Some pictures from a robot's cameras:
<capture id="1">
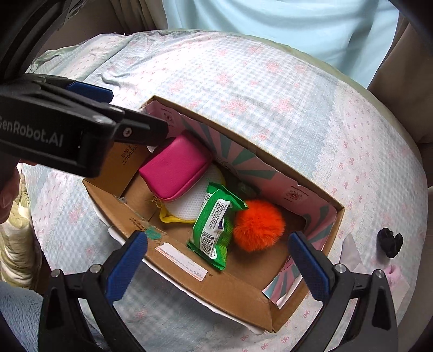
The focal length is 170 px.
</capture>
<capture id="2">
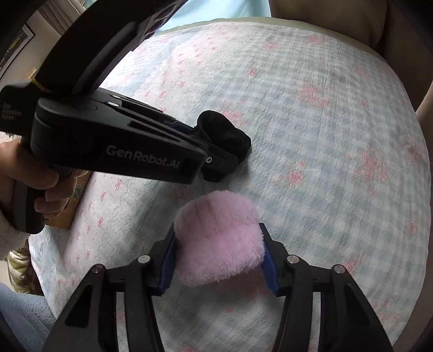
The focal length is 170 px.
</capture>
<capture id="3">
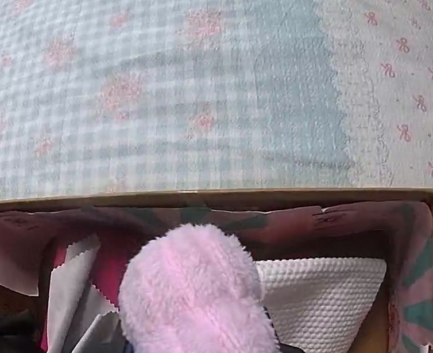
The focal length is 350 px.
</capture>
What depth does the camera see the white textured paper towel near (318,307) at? 19.0 centimetres
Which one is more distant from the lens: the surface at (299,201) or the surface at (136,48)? the surface at (136,48)
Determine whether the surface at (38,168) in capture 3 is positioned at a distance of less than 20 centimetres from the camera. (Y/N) N
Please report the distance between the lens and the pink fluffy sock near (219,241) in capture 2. 9.5 centimetres
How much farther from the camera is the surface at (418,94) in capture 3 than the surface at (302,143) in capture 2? 13.3 centimetres
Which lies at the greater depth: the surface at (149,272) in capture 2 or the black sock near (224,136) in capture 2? the black sock near (224,136) in capture 2
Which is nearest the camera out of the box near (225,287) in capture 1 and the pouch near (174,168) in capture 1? the box
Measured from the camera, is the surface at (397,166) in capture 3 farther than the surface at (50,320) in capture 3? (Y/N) Y
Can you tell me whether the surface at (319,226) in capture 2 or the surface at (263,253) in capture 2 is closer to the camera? the surface at (263,253) in capture 2
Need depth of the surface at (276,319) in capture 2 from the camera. 9.8 centimetres
